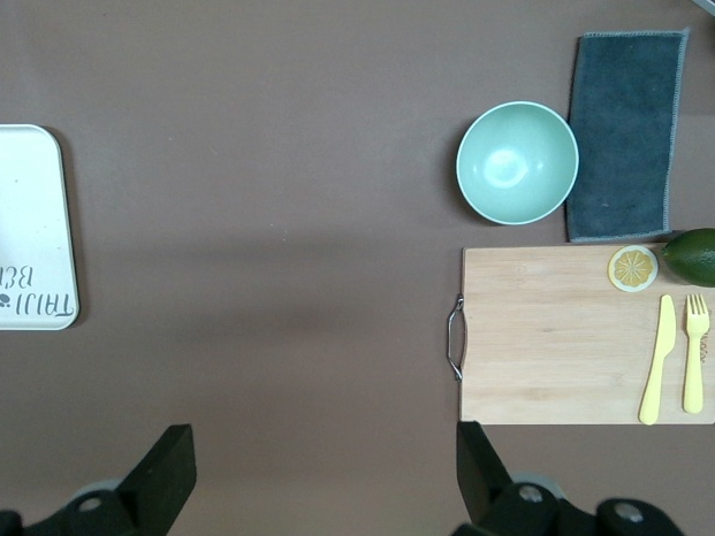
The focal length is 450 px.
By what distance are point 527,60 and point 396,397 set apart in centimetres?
44.9

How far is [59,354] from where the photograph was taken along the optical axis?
604 mm

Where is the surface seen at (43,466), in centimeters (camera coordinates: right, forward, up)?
(-45.2, 63.4, -28.6)

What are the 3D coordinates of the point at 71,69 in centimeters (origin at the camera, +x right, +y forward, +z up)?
(-35.0, 54.0, 24.4)

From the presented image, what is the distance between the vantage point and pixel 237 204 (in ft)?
1.837

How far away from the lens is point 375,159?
0.545m

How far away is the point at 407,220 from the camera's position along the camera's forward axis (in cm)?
55.6

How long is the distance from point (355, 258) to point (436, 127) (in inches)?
7.41

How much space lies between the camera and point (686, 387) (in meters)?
0.566

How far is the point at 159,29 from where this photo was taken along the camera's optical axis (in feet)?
1.730

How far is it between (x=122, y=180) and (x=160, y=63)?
0.494 feet

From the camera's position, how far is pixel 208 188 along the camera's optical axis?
0.558 meters

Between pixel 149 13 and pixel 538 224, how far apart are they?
1.757 feet

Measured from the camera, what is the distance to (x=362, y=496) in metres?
0.622

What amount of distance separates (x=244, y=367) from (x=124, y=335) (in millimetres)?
167

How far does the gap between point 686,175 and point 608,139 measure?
0.108 m

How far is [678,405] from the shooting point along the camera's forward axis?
0.573 meters

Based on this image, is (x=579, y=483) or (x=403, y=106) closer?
(x=403, y=106)

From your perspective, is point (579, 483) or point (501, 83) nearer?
point (501, 83)

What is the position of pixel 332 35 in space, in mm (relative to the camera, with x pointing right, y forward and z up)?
(-30, 521, 275)
